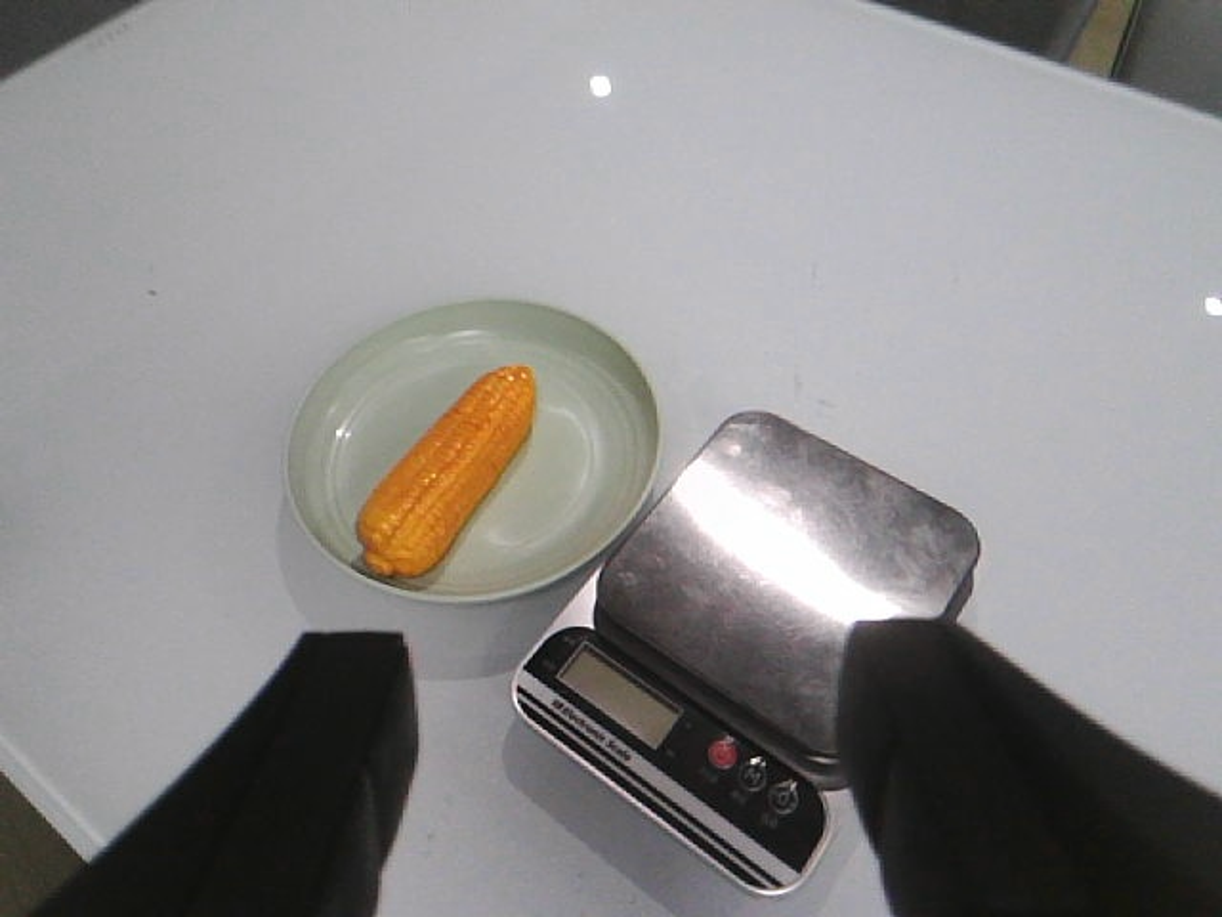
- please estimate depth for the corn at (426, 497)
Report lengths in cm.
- 44.6 cm
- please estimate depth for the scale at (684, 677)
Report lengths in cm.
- 40.6 cm
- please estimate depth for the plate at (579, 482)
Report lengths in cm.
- 49.6 cm
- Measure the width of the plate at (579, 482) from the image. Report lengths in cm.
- 19.3 cm
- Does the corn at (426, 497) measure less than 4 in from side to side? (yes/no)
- yes
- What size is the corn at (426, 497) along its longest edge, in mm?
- 133 mm
